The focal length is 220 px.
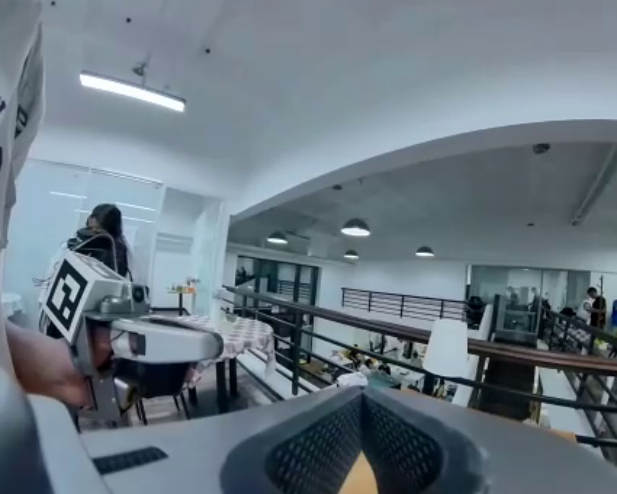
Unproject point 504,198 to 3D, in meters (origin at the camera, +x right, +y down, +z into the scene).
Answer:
(3.950, -1.199, 3.408)

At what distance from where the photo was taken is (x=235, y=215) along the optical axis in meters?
3.67

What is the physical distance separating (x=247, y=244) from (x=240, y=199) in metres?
2.99

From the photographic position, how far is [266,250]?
659.6 cm

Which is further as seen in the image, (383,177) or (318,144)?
(383,177)

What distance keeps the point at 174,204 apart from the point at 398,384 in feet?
17.84

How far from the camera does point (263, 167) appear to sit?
124.48 inches

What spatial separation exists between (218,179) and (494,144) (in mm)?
3657

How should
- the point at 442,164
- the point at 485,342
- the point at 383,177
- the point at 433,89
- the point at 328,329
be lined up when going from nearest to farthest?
the point at 485,342 → the point at 433,89 → the point at 442,164 → the point at 383,177 → the point at 328,329

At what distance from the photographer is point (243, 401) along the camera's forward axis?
5.978 ft

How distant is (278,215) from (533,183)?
631.9 cm

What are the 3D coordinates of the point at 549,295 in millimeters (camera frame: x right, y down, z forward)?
(5849, 1000, 3242)

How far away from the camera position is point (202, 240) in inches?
168.46

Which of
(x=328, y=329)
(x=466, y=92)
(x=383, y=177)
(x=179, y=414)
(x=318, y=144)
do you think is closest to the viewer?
(x=466, y=92)

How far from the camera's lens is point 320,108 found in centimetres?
232.0

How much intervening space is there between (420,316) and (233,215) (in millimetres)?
5866

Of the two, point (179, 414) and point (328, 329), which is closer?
point (179, 414)

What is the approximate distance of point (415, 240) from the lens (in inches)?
234.82

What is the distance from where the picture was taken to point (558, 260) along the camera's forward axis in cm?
299.6

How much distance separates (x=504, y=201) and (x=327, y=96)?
4.14 meters

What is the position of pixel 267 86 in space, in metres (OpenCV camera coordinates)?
(-0.646, -2.188, 2.807)

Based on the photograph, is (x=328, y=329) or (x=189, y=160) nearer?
(x=189, y=160)

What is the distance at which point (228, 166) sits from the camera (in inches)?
144.41
